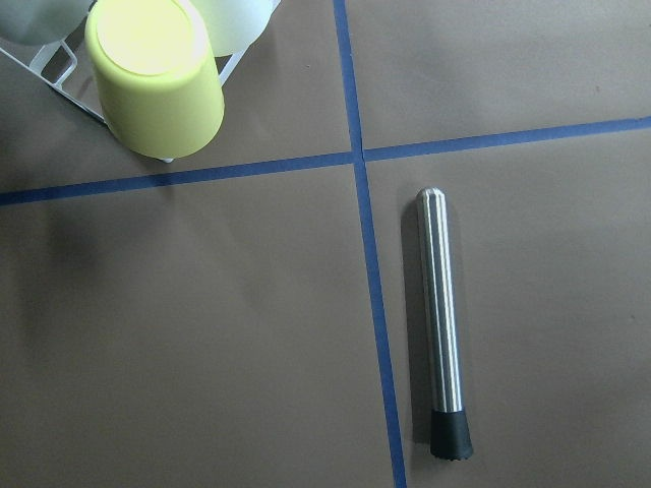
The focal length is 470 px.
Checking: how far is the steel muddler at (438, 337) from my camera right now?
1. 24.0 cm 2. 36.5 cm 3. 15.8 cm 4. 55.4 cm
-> 2.
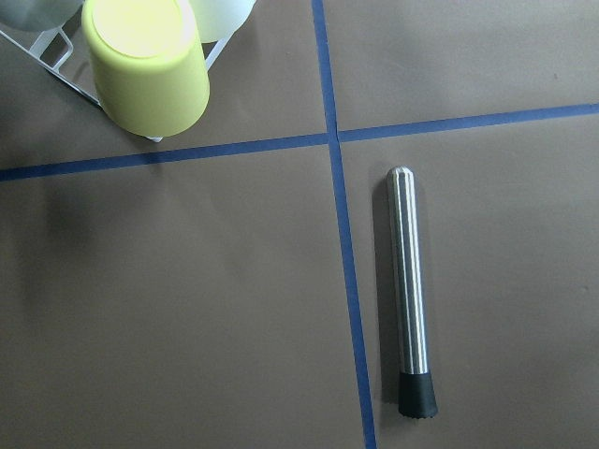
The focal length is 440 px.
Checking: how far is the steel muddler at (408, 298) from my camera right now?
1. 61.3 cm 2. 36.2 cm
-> 2.
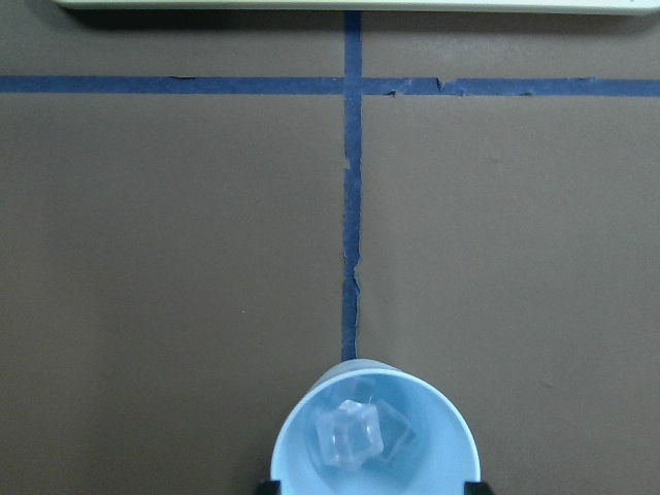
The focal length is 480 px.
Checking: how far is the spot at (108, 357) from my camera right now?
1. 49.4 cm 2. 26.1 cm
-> 2.
